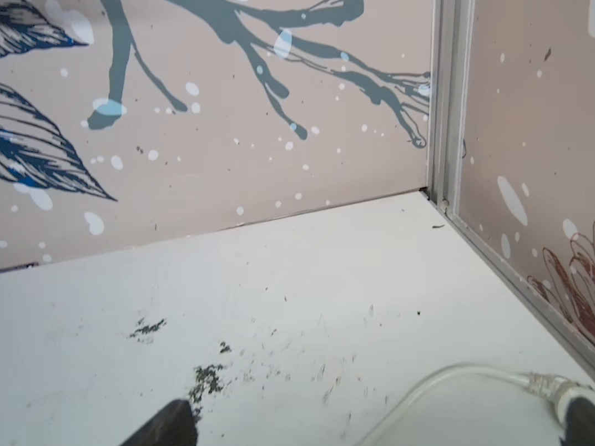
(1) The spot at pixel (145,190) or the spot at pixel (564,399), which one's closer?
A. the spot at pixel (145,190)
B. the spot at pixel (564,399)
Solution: B
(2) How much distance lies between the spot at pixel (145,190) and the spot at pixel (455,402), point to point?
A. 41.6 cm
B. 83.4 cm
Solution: A
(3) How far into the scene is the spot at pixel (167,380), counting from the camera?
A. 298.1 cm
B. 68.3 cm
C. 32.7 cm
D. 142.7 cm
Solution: C
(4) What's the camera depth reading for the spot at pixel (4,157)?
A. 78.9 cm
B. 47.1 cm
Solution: B
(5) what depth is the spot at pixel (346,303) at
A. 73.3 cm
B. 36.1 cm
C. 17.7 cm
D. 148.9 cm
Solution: B
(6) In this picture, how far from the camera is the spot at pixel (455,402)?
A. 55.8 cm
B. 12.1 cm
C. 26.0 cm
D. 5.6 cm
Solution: C
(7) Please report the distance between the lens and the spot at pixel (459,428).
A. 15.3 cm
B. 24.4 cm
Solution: B
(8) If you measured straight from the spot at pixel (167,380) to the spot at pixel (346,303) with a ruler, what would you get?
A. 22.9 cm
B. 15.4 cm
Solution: B
